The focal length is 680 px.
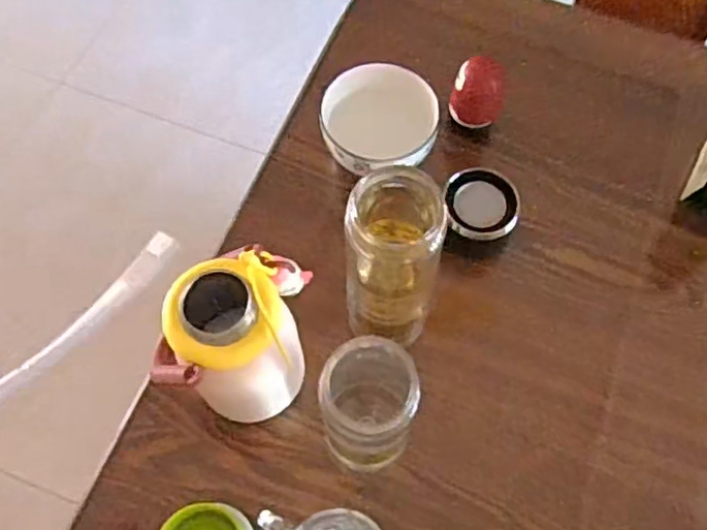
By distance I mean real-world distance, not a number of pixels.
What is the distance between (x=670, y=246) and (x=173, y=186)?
1.080 meters

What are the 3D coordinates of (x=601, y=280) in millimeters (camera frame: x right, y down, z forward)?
(239, 15, 638)

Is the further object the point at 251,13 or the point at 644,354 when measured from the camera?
the point at 251,13

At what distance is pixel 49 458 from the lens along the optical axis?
1.279m

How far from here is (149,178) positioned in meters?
1.474

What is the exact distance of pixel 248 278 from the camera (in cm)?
44.5

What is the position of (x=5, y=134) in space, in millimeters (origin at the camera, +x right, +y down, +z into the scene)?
(-822, -310, 1650)

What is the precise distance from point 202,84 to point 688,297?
4.435 feet

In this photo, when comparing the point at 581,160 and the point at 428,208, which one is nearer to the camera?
the point at 428,208

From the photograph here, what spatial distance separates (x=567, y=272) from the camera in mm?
640

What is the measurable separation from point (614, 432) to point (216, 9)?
70.66 inches

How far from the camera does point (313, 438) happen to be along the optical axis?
1.904 ft

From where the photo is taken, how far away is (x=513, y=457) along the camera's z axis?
0.570 meters

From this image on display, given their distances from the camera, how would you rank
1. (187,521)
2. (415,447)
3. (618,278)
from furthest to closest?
(618,278), (415,447), (187,521)

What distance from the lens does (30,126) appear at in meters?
1.671

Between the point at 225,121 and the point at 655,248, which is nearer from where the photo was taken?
the point at 655,248

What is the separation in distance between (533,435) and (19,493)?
104.6 centimetres

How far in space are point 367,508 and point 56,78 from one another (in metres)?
1.661

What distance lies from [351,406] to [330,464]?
0.053m

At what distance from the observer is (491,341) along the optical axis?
60.6cm

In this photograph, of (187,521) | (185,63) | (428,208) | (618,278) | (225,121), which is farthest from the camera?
(185,63)

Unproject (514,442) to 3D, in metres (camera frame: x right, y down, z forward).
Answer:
(0.139, 0.152, 0.573)

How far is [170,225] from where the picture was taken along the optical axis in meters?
1.454
